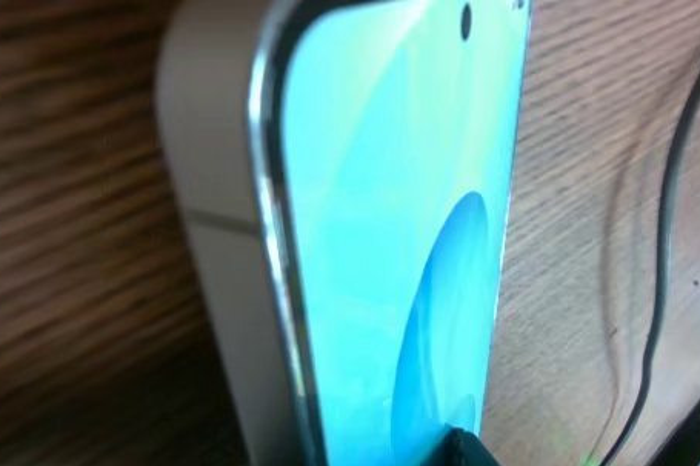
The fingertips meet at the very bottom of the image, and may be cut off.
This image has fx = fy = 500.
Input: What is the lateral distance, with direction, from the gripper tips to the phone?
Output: Approximately 0.5 centimetres to the left.
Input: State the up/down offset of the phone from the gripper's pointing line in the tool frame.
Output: Nudge it 6.6 centimetres up.
